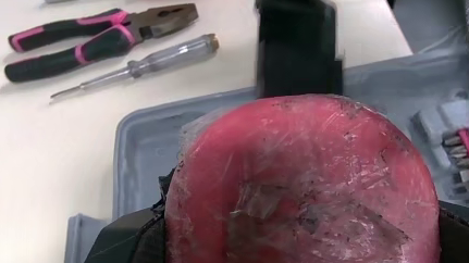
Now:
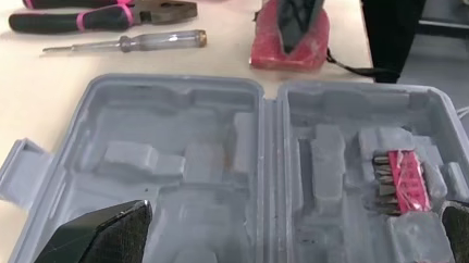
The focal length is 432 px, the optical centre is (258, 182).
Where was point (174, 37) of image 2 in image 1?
[184, 49]
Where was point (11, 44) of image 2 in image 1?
[15, 97]
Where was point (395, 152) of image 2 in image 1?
[466, 130]
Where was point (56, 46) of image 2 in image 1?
[63, 89]
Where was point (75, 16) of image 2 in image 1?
[73, 51]
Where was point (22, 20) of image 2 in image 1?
[19, 68]
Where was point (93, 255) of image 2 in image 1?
on the gripper
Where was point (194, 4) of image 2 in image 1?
[192, 5]
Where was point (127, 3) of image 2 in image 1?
[122, 22]
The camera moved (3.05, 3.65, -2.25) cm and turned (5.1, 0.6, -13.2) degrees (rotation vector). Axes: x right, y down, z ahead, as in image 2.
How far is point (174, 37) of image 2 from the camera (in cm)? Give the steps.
Same point in image 1: (184, 49)
Lens distortion: small
Without the rotation = (184, 49) rotated by (-5.1, -0.6, 13.2) degrees = (209, 76)
Disparity in y = 76 - 37 = 39 px
Pixels from centre = 76 - 182 = -106 px
Depth = (focal length × move down - pixels from centre × move ahead) / disparity = (432 × 3.65 - (-106) × (-2.25)) / 39 = (1576.8 - 238.5) / 39 = 1338.3 / 39 = 34.3 cm
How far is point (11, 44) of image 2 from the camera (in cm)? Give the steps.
Same point in image 1: (15, 97)
Lens distortion: small
Without the rotation = (15, 97) rotated by (-5.1, -0.6, 13.2) degrees = (35, 83)
Disparity in y = 83 - 44 = 39 px
Pixels from centre = 83 - 182 = -99 px
Depth = (focal length × move down - pixels from centre × move ahead) / disparity = (432 × 3.65 - (-99) × (-2.25)) / 39 = (1576.8 - 222.75) / 39 = 1354.05 / 39 = 34.7 cm
